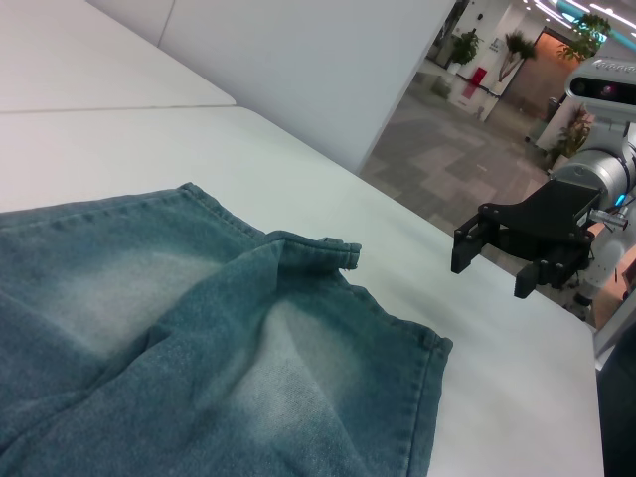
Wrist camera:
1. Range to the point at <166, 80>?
roughly 841 millimeters
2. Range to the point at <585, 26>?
roughly 5809 millimeters
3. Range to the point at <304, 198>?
roughly 698 millimeters
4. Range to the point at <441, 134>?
roughly 5064 millimeters
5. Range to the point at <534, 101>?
roughly 6157 millimeters
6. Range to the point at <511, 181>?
roughly 4842 millimeters
